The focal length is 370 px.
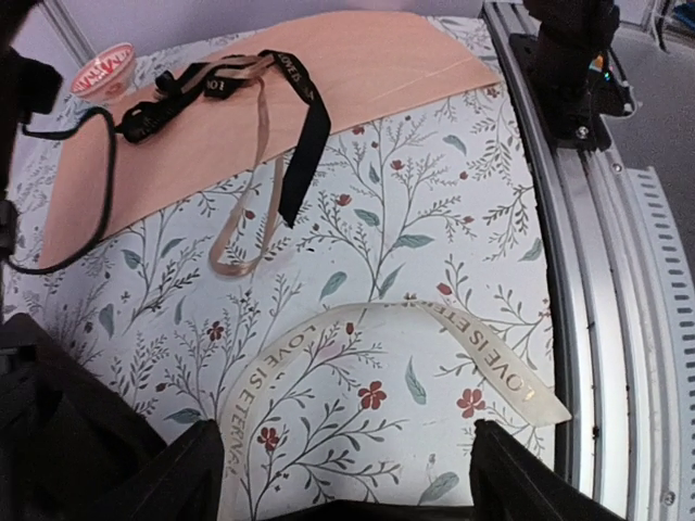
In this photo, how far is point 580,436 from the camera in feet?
0.607

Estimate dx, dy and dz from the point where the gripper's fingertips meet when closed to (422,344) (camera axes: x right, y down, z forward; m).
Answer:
(0.051, 0.006, 0.140)

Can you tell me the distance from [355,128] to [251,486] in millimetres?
308

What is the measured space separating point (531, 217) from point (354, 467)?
222 mm

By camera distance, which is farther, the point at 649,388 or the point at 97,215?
the point at 97,215

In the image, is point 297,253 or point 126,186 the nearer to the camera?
point 297,253

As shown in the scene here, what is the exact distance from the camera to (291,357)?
0.795 ft

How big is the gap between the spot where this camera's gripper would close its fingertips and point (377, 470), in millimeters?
134

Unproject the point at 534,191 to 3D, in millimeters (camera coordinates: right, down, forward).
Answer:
(160, -54, 281)

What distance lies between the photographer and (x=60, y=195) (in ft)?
1.216

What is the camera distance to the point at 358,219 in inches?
11.24

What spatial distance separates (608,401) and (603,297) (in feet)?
0.247

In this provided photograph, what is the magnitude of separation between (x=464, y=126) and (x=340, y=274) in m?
0.183

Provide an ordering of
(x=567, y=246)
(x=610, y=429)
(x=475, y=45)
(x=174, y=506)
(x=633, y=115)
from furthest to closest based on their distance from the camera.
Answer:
1. (x=475, y=45)
2. (x=633, y=115)
3. (x=567, y=246)
4. (x=610, y=429)
5. (x=174, y=506)

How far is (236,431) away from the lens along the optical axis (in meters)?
0.222

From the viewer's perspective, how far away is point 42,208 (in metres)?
0.369

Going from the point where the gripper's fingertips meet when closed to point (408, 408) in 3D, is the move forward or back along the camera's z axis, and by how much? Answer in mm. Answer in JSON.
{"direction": "forward", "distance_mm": 122}

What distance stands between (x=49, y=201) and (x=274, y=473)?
431 mm

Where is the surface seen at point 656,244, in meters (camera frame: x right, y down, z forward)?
(0.260, -0.009, 0.233)

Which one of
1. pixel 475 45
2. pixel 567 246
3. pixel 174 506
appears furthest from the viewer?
pixel 475 45

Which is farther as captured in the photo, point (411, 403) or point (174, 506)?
point (411, 403)

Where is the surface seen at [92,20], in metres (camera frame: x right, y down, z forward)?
(-0.470, -0.440, 0.483)

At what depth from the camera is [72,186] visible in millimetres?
373

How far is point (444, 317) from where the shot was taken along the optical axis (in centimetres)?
24.0

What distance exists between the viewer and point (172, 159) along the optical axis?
1.162 ft

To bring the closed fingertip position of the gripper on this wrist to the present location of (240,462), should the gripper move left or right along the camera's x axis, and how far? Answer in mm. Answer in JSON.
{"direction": "left", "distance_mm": 69}

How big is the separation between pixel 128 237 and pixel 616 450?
0.437 meters
